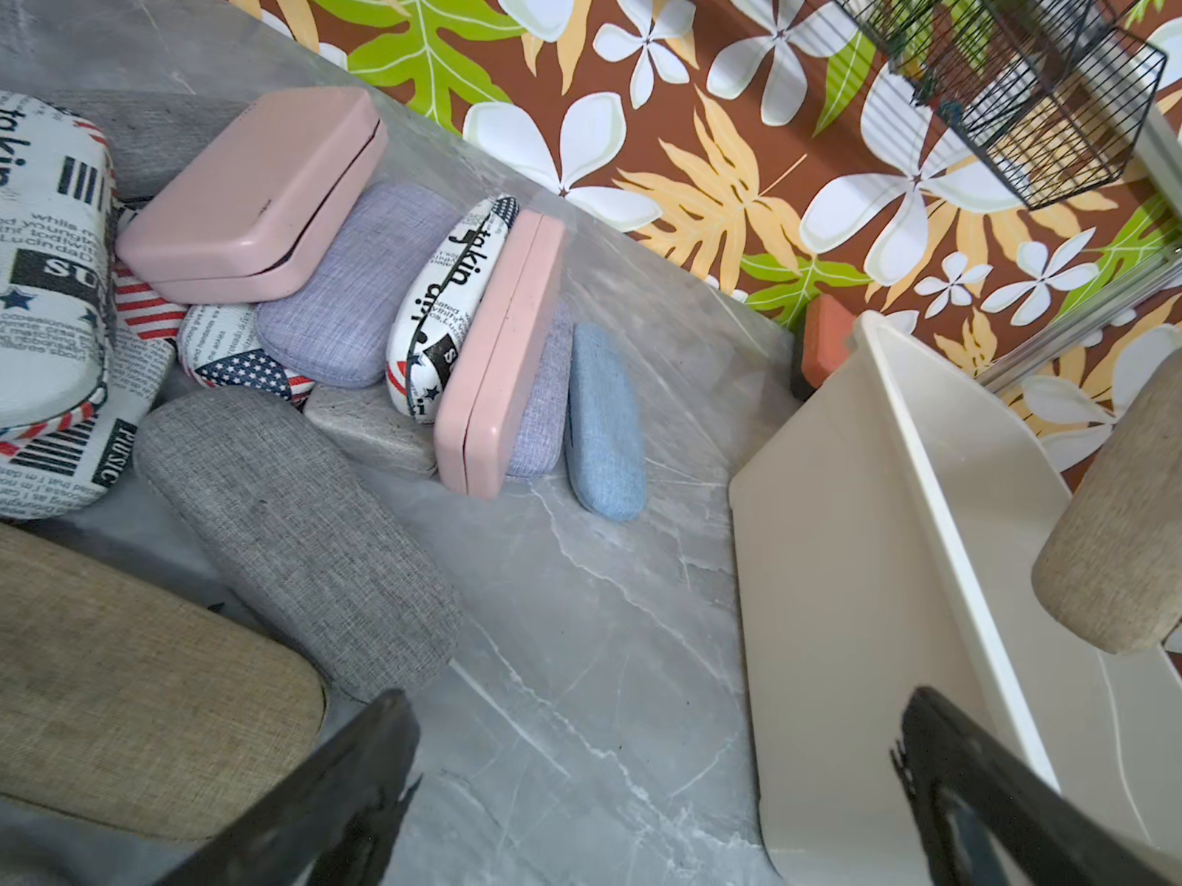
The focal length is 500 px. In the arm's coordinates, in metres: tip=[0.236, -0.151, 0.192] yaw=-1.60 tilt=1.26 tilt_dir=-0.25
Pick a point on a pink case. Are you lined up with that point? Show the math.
Pink case: pixel (228, 238)
Where the gripper would land if lowered vertically: (415, 823)
Offset right in the image ≈ -0.151 m
Offset up in the image ≈ 0.177 m
Image right, in the arm's axes = (cos(yaw), sin(yaw)) = (cos(-1.60), sin(-1.60)) = (-0.029, -1.000)
Image up, in the arm's axes = (-sin(yaw), cos(yaw)) = (1.000, -0.029)
Move = offset right × image right + offset up × image up = -0.151 × (-0.029, -1.000) + 0.177 × (1.000, -0.029) = (0.181, 0.146) m
New position = tip + move = (0.236, -0.151) + (0.181, 0.146) = (0.417, -0.005) m
Length of the move = √(0.181² + 0.146²) = 0.233 m
Lined up (within 0.02 m)? 0.233 ≥ 0.02, so no
